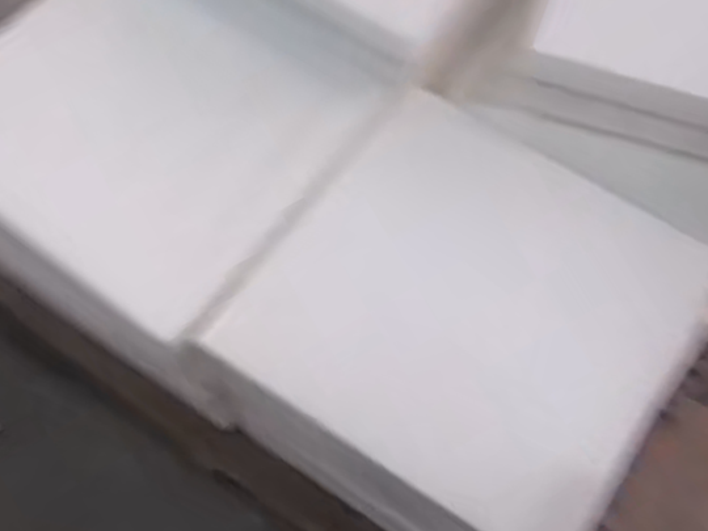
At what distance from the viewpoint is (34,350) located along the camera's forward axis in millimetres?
1530

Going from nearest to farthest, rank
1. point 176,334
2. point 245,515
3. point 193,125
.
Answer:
point 176,334, point 193,125, point 245,515

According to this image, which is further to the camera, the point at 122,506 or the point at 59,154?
the point at 122,506

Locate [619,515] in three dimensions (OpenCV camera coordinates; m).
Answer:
(0.360, 0.339, 1.389)

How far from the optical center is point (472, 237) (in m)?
1.167

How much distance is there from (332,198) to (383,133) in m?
0.098

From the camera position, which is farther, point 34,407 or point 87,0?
point 34,407

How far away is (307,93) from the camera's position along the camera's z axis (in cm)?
122.8

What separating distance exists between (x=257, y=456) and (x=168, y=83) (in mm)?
506

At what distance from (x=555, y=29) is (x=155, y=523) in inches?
34.29

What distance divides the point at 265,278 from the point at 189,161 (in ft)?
0.583

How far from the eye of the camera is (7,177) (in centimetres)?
120.4

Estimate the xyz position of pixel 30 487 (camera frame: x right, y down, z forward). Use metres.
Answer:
(-0.418, 0.287, 1.365)

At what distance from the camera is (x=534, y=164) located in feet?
3.814

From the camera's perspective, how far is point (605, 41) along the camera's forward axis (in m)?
1.434

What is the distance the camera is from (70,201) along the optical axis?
1207 mm

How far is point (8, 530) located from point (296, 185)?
23.43 inches

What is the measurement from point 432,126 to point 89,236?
0.414 meters

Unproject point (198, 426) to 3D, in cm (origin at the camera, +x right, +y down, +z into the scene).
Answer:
(-21.1, 21.9, 141.9)

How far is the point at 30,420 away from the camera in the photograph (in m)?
1.430

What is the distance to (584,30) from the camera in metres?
1.450

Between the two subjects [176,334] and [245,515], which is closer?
[176,334]

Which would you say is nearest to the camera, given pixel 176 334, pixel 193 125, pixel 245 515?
pixel 176 334
